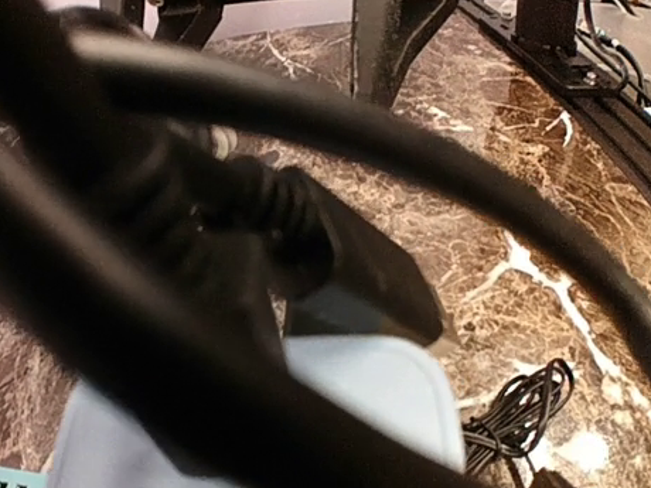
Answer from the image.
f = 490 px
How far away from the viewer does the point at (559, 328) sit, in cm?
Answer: 20.9 centimetres
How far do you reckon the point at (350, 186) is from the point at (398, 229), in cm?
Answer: 4.9 centimetres
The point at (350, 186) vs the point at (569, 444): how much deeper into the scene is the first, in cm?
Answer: 13.1 centimetres
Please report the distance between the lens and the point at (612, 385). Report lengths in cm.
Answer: 18.4 centimetres
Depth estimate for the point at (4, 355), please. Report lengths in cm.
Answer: 21.5 centimetres
